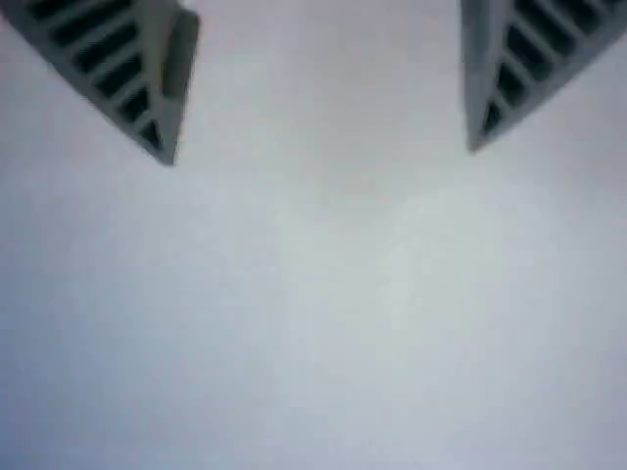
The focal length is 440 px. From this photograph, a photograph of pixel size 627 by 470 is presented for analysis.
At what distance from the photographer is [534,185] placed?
0.176 metres

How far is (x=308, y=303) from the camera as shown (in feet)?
0.554

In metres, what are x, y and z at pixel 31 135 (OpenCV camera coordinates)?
(-0.127, -0.045, 0.200)

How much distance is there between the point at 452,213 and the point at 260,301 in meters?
0.083

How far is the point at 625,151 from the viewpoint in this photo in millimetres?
177

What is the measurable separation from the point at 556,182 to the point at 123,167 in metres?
0.179

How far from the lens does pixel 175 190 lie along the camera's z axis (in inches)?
7.36

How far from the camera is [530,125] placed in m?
0.183

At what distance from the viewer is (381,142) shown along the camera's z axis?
7.34 inches

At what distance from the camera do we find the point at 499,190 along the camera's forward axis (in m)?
0.176

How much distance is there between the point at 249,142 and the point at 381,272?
0.079 m

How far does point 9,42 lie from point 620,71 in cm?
28.0

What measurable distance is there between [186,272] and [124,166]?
0.057 metres

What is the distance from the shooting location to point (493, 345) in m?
0.159

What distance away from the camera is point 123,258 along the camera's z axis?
0.589 feet

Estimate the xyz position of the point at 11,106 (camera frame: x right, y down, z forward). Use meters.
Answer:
(-0.140, -0.060, 0.205)

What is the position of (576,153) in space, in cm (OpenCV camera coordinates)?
(10.6, -3.3, 17.8)

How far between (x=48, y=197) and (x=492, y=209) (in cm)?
18.5
